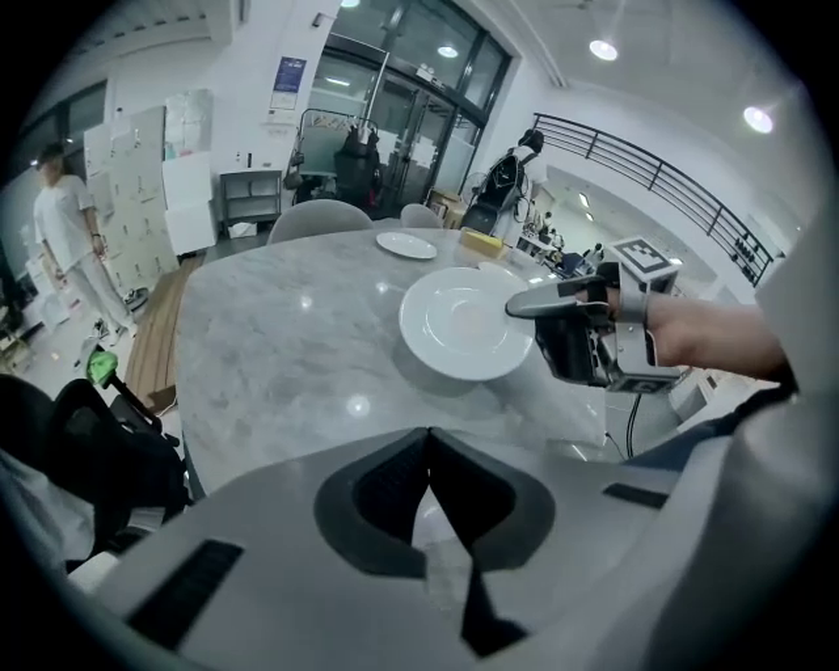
The physical width of the held plate at [466, 321] comes out to 12.3 cm.
The camera's distance to the held plate at [466, 321] comes out to 21.7 cm.
